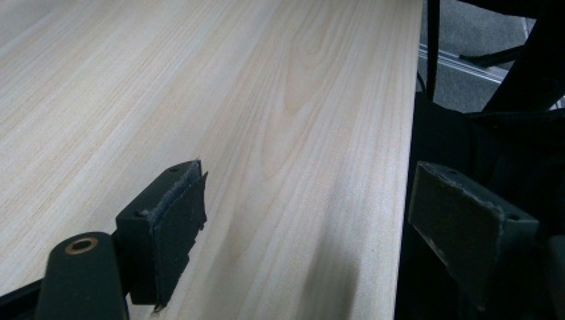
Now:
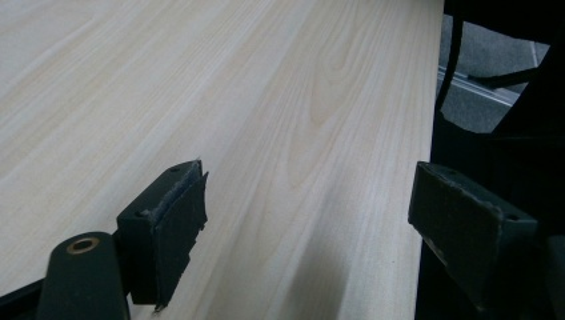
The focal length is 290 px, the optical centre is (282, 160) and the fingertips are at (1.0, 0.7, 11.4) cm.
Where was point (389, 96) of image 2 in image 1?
[368, 79]
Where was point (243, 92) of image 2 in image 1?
[214, 82]
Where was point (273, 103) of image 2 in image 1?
[246, 92]
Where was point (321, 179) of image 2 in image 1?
[297, 168]
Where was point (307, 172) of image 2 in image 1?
[281, 162]
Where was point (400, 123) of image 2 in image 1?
[379, 106]
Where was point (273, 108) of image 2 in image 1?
[246, 97]
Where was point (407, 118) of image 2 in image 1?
[386, 100]
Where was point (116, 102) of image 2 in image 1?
[78, 99]
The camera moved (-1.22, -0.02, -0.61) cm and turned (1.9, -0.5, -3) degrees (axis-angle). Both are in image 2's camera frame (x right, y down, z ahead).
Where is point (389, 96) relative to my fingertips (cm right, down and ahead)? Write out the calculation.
Match in image 1: (368, 79)
Lens distortion: small
Without the rotation = (368, 79) rotated by (-1.9, 0.5, 3) degrees = (374, 94)
Shift in x = 374 - 389 = -15 px
Pixels from centre = 374 - 282 = 92 px
Depth = (focal length × move right - pixels from centre × move ahead) / shift = (290 × (-1.22) - 92 × (-0.61)) / (-15) = (-353.8 - (-56.12)) / (-15) = -297.68 / (-15) = 19.8 cm
Right of the camera = (x - centre x) × depth / focal length = (389 - 282) × 19.8 / 290 = 7.3 cm
Down from the camera = (y - centre y) × depth / focal length = (96 - 160) × 19.8 / 290 = -4.4 cm
Offset = (right, down, depth) - fingertips = (7.3, -4.4, 19.8) - (1.0, 0.7, 11.4) = (6.3, -5.1, 8.4) cm
Would the fingertips close on that exact spot? no
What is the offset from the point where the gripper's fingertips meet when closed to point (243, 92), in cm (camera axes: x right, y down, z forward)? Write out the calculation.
Match in image 1: (214, 82)
Lens distortion: small
Without the rotation = (214, 82) rotated by (-1.9, 0.5, 3) degrees = (221, 89)
Shift in x = 221 - 243 = -22 px
Pixels from centre = 221 - 282 = -61 px
Depth = (focal length × move right - pixels from centre × move ahead) / shift = (290 × (-1.22) - (-61) × (-0.61)) / (-22) = (-353.8 - 37.21) / (-22) = -391.01 / (-22) = 17.8 cm
Right of the camera = (x - centre x) × depth / focal length = (243 - 282) × 17.8 / 290 = -2.4 cm
Down from the camera = (y - centre y) × depth / focal length = (92 - 160) × 17.8 / 290 = -4.2 cm
Offset = (right, down, depth) - fingertips = (-2.4, -4.2, 17.8) - (1.0, 0.7, 11.4) = (-3.4, -4.9, 6.4) cm
Would the fingertips close on that exact spot? no
